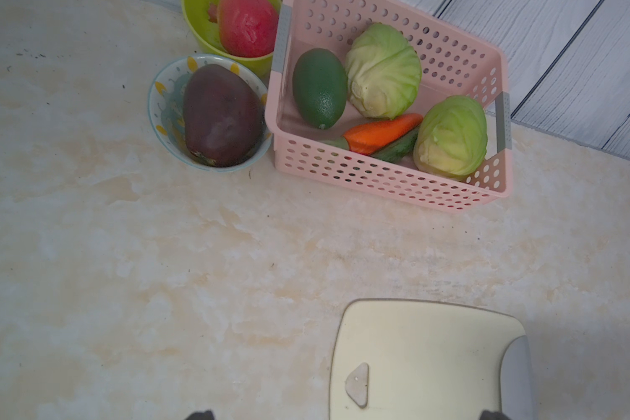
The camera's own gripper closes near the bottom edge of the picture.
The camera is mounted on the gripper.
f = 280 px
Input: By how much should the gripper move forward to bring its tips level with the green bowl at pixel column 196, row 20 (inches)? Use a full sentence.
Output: The axial distance from the jaws to the green bowl at pixel column 196, row 20 is 13 in.
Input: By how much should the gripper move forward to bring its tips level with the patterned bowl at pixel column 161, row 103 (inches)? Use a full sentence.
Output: The axial distance from the jaws to the patterned bowl at pixel column 161, row 103 is 10 in.
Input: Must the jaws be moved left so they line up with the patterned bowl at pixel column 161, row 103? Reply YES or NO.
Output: YES
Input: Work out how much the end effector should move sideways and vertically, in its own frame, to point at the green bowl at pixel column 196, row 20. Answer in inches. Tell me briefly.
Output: The gripper should go 6 in left and 6 in up.
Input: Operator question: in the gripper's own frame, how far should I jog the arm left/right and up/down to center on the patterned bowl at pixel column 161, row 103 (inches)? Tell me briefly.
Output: Move the gripper 7 in left and 3 in up.
